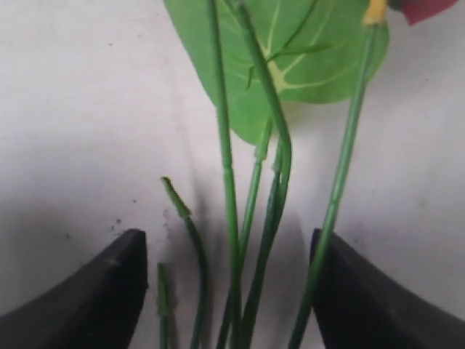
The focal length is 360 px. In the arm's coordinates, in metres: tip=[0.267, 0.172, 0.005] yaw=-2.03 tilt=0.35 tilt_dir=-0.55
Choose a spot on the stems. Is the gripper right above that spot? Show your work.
Stems: pixel (231, 218)
Where the gripper would land: (227, 241)
Error right in the picture ≈ 0.001 m
Error up in the picture ≈ 0.008 m
Picture right, in the arm's axes = (cos(yaw), sin(yaw)) = (cos(-2.03), sin(-2.03)) = (-0.443, -0.896)
Picture up, in the arm's axes = (-sin(yaw), cos(yaw)) = (0.896, -0.443)
Move = error right × picture right + error up × picture up = 0.001 × (-0.443, -0.896) + 0.008 × (0.896, -0.443) = (0.007, -0.004) m
Goal = tip + move = (0.267, 0.172) + (0.007, -0.004) = (0.274, 0.168) m
Length of the move = √(0.007² + (-0.004)²) = 0.008 m
Lined up (within 0.02 m)? 0.008 < 0.02, so yes
